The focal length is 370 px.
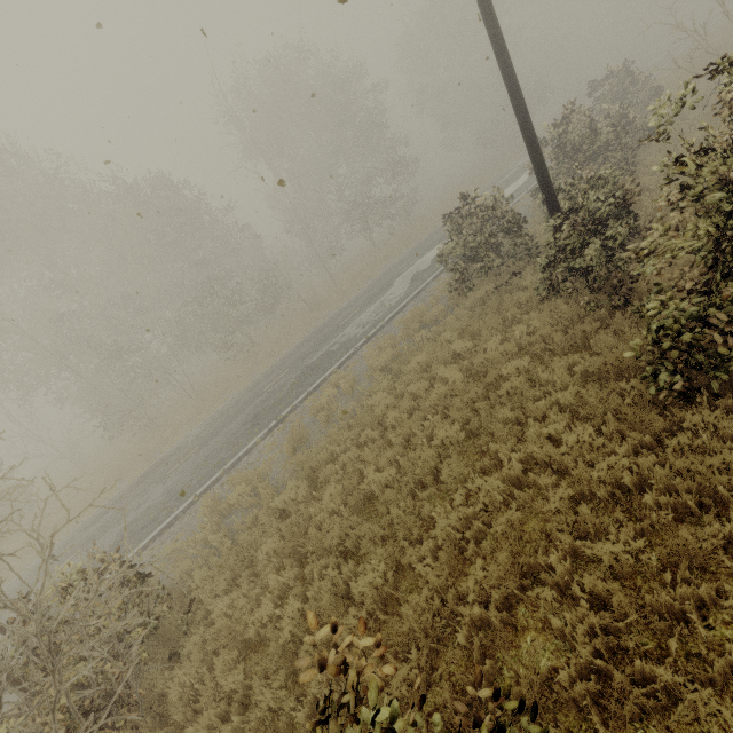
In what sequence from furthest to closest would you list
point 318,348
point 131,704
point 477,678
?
point 318,348 → point 131,704 → point 477,678

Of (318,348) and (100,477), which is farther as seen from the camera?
(100,477)

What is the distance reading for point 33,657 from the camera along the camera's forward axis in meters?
5.34

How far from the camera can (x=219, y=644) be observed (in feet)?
19.9

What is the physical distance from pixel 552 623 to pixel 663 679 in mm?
978

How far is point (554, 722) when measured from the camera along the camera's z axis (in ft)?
11.7

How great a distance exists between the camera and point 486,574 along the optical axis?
466 centimetres

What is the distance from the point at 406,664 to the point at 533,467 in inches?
134

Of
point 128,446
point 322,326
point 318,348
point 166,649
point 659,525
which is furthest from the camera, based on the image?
point 128,446

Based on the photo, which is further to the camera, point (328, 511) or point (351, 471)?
point (351, 471)

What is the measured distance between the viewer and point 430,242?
75.2 ft

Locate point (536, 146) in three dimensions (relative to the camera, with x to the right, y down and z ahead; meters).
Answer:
(3.78, -4.90, 8.14)

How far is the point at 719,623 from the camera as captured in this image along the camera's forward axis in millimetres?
3504

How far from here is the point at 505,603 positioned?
4.58 metres

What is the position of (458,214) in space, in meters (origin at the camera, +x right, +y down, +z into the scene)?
(3.04, -5.01, 12.10)

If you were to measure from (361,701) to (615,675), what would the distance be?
253 cm

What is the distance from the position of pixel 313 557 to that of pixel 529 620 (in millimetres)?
3628

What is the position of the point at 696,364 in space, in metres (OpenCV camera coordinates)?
(4.78, -0.02, 5.30)

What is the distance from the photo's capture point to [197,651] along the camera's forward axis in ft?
20.1

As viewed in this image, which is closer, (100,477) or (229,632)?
(229,632)

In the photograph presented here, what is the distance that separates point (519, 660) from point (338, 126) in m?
30.2

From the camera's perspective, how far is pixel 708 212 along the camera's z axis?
13.7 ft

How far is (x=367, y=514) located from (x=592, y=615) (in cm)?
422
